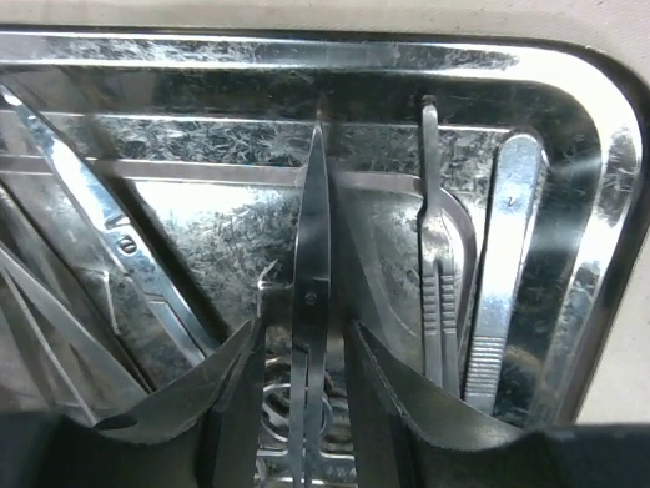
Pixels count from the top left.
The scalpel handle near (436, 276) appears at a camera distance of 0.143 meters.
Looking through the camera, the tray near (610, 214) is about 0.133 meters away.
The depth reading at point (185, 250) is 0.145 meters.
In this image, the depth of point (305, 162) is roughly 0.132 meters.
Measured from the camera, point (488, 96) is 0.121 meters away.
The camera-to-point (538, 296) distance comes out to 0.144 meters.
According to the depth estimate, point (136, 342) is 0.161 meters from the camera.
